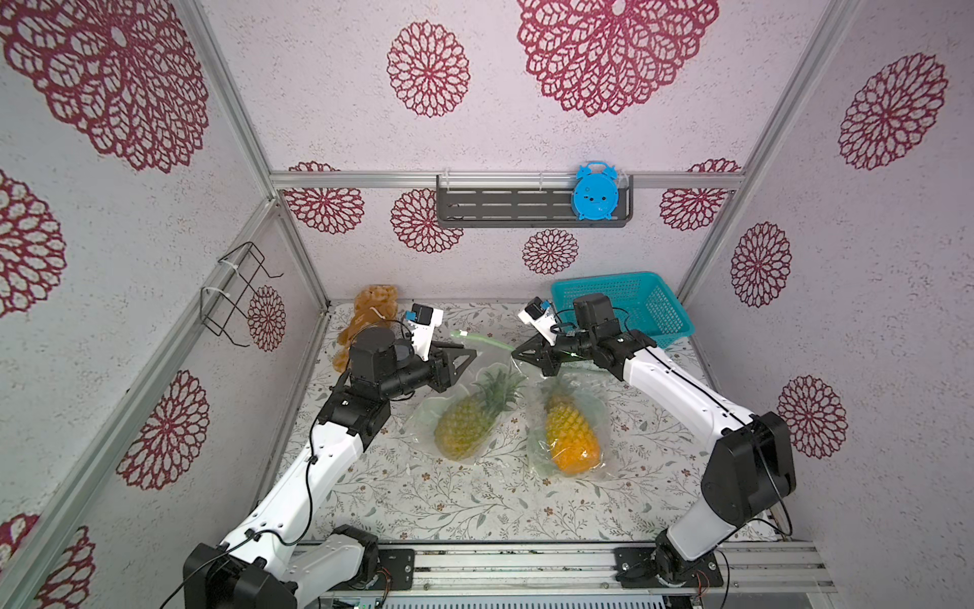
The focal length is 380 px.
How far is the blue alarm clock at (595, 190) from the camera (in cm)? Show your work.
Endpoints: (572, 190), (618, 190)
Physical size ≈ 10.8 cm
Size in the image = 618 − 572 = 46 px
Distance from the camera = focal length × physical size ÷ size in the image = 380 × 10.8 ÷ 46 = 89.2 cm
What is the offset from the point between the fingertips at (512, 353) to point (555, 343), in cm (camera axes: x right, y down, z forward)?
7.9, -2.3, -7.4
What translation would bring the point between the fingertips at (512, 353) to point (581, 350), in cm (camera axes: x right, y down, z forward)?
12.5, -1.1, -8.7
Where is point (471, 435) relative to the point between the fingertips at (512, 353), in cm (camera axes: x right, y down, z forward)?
-8.7, 17.8, 2.0
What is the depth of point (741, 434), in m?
0.455
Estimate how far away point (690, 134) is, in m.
0.882
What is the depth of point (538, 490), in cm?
85.9
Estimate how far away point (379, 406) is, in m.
0.562
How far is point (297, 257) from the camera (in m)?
1.101
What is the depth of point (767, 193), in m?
0.908
